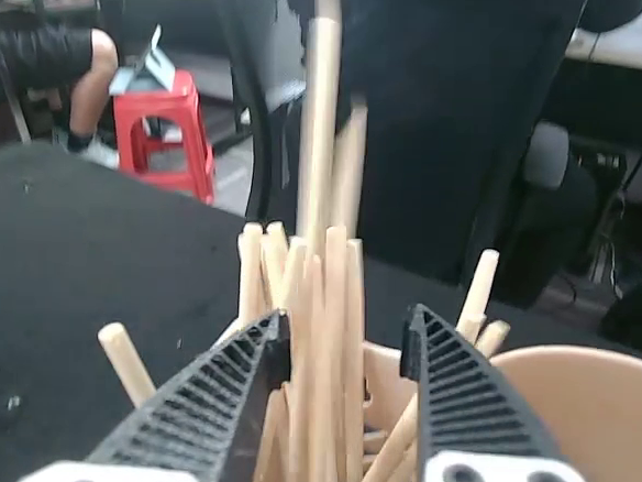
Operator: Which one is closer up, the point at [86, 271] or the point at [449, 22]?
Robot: The point at [86, 271]
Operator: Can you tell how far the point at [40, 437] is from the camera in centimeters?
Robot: Around 27.5 centimetres
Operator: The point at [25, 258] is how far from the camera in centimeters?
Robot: Around 38.9 centimetres
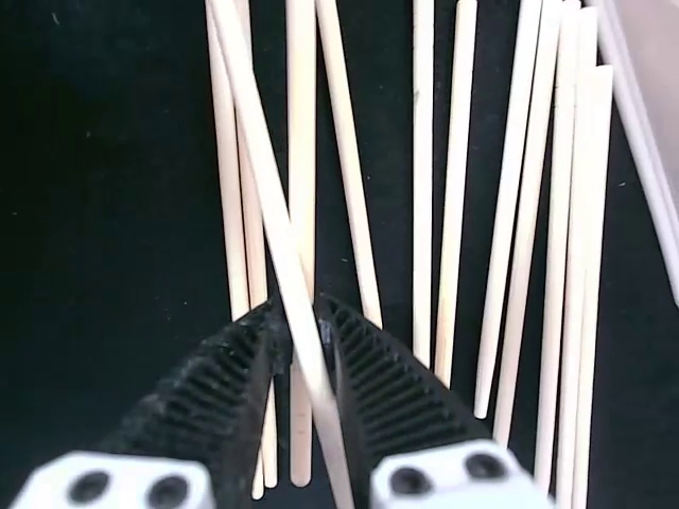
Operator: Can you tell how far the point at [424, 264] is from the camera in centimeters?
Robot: Around 15.7 centimetres
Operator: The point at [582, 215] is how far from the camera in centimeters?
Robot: Around 15.9 centimetres
